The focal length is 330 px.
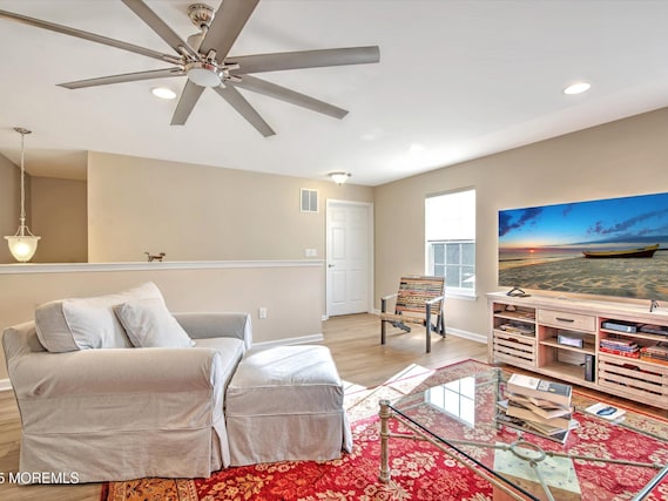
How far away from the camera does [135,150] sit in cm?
392

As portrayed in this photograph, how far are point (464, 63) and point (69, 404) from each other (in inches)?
115

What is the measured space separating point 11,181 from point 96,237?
5.36 ft

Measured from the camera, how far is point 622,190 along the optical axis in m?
2.93

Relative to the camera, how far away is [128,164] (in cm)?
413

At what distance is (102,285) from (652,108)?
511 cm

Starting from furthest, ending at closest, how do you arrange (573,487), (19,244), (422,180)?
(422,180), (19,244), (573,487)

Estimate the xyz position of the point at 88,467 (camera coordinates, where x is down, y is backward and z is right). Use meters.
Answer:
(1.11, -1.71, -1.25)

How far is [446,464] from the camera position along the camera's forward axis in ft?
5.98

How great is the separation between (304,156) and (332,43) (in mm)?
2305

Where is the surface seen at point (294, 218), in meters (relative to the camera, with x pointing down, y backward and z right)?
(-0.51, -5.30, -0.63)

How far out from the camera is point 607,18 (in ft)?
5.41

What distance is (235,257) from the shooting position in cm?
483

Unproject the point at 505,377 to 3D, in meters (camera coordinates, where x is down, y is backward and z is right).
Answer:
(0.84, -2.20, 1.14)

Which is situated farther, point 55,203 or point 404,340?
point 55,203

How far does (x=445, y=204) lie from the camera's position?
4762 millimetres

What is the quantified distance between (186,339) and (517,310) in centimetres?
308

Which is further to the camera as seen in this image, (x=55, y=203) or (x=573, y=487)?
(x=55, y=203)

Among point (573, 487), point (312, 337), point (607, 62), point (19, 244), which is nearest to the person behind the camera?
point (573, 487)

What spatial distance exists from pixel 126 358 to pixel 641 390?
3427mm

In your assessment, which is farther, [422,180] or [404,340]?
[422,180]

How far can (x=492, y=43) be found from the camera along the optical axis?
186 cm

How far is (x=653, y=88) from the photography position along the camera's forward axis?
7.77 feet
